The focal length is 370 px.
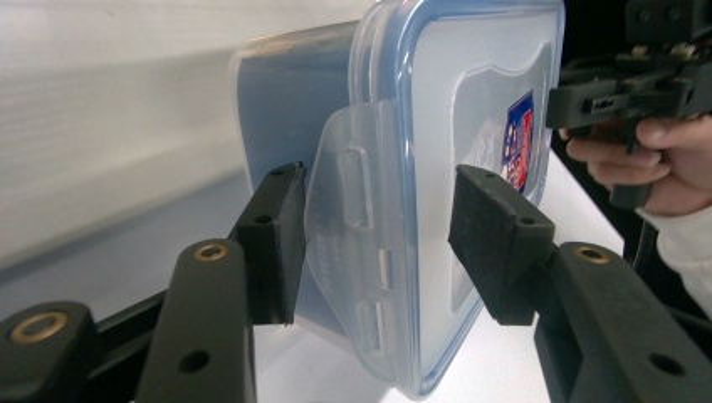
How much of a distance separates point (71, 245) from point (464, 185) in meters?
0.14

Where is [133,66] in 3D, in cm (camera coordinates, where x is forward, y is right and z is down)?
(17.2, -10.6, -6.4)

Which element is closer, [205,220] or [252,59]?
[252,59]

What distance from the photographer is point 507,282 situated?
8.2cm

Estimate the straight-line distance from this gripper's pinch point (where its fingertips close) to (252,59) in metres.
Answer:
0.07

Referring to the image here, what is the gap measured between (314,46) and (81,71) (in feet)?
0.40

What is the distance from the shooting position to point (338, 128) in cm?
9.9

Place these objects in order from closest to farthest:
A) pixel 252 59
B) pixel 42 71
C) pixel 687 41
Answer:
pixel 252 59 → pixel 42 71 → pixel 687 41

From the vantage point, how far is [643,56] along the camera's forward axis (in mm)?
236

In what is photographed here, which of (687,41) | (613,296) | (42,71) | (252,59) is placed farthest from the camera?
(687,41)

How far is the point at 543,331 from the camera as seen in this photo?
7.4cm

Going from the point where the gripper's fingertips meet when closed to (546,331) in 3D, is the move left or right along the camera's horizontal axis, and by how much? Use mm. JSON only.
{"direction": "right", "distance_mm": 29}

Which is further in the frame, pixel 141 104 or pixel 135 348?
pixel 141 104

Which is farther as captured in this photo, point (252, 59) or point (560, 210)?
point (560, 210)

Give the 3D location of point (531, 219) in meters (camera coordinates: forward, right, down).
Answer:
(0.079, 0.038, 0.004)

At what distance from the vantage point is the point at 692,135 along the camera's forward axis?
0.729 ft

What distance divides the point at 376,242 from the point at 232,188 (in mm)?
112

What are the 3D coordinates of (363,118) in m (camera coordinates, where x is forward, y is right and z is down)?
(0.094, 0.002, -0.021)

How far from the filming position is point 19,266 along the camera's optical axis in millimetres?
124

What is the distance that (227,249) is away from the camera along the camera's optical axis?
0.07 meters

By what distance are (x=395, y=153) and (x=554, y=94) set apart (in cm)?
16.7

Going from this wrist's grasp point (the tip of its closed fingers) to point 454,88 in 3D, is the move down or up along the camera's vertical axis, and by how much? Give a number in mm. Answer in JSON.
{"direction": "up", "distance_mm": 42}

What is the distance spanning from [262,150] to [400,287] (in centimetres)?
7.2

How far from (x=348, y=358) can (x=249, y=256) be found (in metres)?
0.13

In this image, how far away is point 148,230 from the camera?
155 mm

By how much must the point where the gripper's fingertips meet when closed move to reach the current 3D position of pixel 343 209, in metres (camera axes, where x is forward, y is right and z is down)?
(-0.006, -0.014, 0.000)

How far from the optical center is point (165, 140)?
0.17 metres
